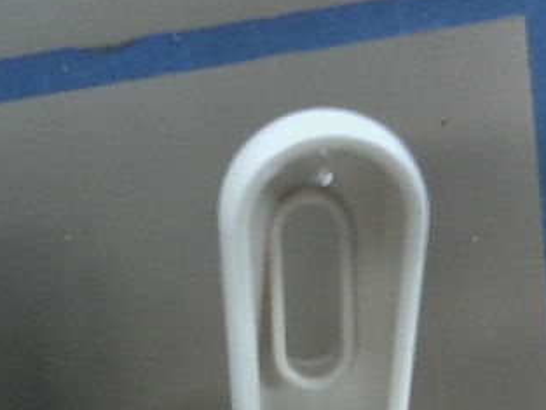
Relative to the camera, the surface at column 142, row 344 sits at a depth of 21.7 centimeters.
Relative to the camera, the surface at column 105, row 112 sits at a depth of 20.9 centimeters.
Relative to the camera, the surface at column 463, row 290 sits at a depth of 22.3 centimeters.
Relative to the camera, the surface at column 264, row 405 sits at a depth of 14.4 centimeters.
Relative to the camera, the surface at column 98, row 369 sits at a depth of 21.7 centimeters.
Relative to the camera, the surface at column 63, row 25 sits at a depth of 20.5 centimeters.
